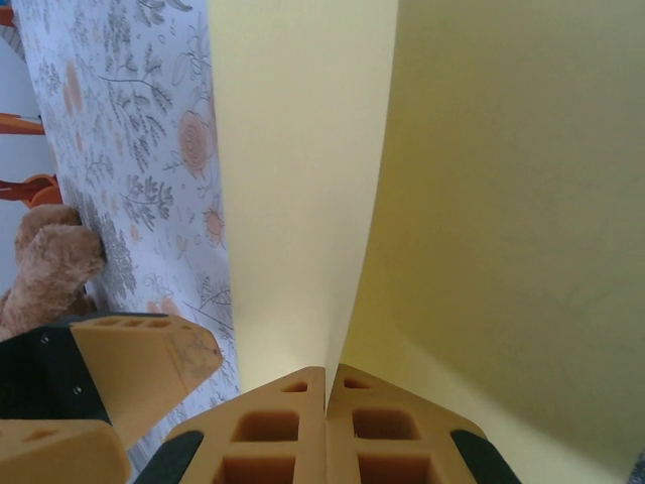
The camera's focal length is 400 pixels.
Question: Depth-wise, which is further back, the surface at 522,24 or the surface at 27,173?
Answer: surface at 27,173

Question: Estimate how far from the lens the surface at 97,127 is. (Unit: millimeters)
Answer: 298

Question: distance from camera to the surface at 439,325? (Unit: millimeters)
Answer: 97

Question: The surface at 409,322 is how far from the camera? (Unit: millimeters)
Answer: 104

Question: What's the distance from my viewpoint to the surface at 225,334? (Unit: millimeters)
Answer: 202

